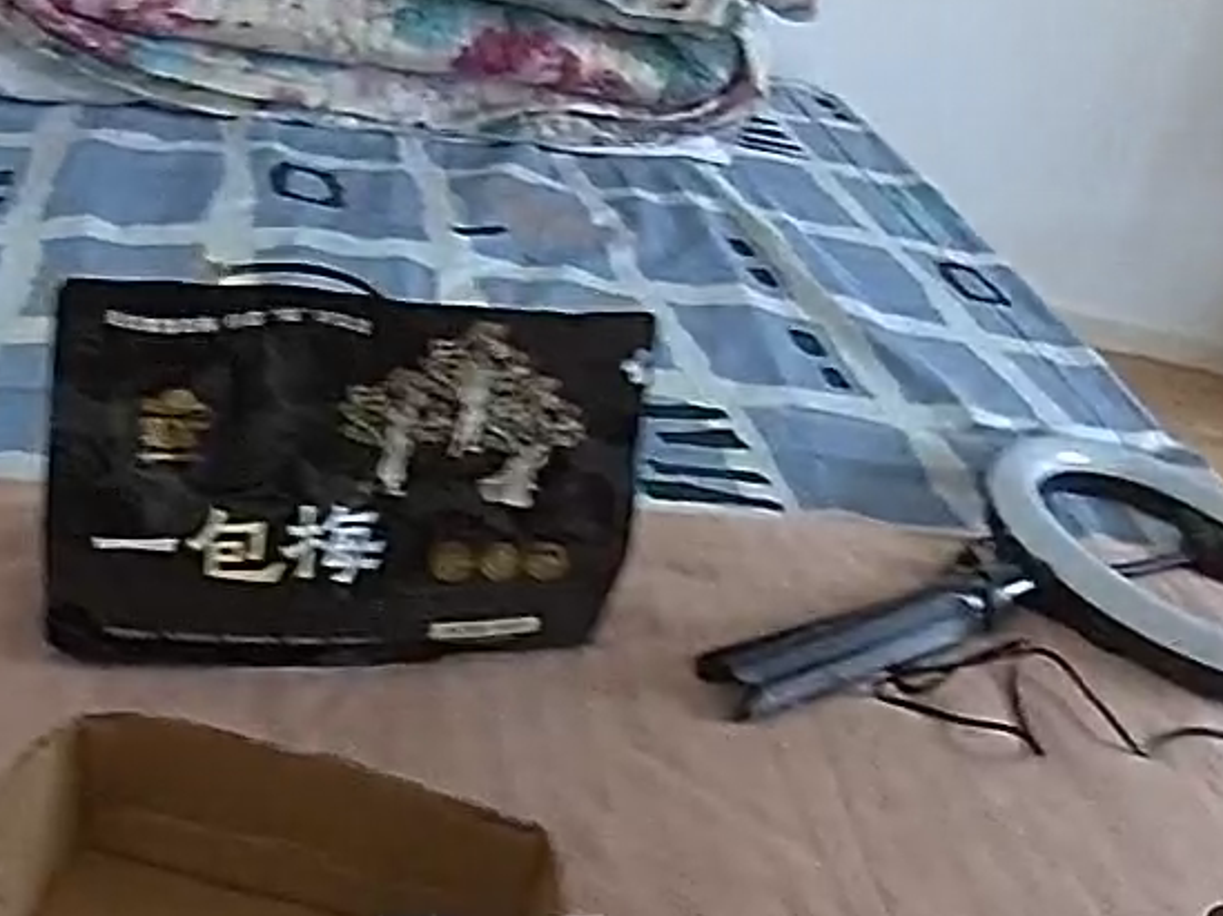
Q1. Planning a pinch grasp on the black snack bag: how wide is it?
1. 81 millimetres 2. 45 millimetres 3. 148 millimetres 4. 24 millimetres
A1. 3.

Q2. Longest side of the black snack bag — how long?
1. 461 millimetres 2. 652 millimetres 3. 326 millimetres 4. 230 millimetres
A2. 4.

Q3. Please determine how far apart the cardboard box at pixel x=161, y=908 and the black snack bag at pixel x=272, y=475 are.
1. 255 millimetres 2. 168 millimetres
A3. 2.

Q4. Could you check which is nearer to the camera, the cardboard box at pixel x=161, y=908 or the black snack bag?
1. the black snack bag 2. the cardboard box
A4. 2.

